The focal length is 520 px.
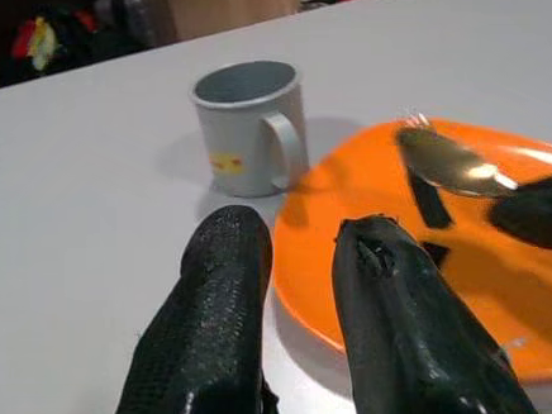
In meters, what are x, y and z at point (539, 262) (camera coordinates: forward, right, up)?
(0.276, 0.139, -0.029)

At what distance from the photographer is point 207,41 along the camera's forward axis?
0.681 m

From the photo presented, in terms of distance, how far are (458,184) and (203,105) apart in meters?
0.167

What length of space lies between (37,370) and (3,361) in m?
0.025

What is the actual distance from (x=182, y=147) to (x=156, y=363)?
39.6 cm

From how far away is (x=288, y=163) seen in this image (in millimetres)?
330

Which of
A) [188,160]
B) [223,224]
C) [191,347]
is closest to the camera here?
[191,347]

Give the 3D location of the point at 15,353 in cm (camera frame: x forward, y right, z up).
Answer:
(29.0, -14.9, -8.4)

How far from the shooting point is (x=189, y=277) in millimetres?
76

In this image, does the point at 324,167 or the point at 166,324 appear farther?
the point at 324,167

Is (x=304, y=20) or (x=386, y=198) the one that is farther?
(x=304, y=20)

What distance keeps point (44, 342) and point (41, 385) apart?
0.030 m

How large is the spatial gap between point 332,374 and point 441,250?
9.6 centimetres

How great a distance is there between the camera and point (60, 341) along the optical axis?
293 millimetres

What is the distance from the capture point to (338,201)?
34.4 cm

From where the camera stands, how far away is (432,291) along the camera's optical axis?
7.1cm

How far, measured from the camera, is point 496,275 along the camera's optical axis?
274 millimetres

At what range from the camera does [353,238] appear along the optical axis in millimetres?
89

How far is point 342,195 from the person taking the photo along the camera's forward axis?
349mm

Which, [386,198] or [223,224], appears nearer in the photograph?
[223,224]

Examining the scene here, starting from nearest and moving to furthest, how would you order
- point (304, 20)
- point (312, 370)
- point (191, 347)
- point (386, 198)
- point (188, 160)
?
point (191, 347), point (312, 370), point (386, 198), point (188, 160), point (304, 20)

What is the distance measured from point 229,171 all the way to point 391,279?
0.966 ft

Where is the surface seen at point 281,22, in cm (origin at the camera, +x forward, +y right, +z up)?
(69.6, 0.7, 25.3)
